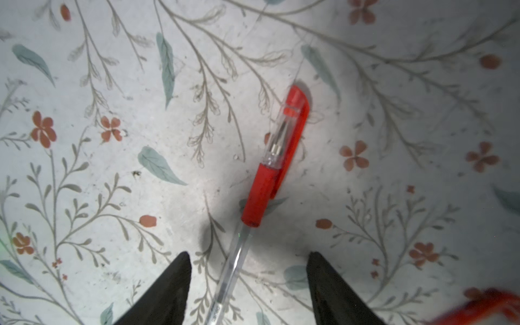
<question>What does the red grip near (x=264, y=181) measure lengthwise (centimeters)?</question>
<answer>It measures roughly 3.0 cm.</answer>
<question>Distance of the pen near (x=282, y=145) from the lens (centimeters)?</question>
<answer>Its depth is about 8.8 cm.</answer>
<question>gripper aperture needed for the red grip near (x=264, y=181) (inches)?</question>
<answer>Something like 0.4 in.</answer>
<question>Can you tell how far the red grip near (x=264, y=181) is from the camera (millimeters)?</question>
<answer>Roughly 88 mm.</answer>
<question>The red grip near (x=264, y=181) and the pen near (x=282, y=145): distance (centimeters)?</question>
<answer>Just about 1.8 cm.</answer>
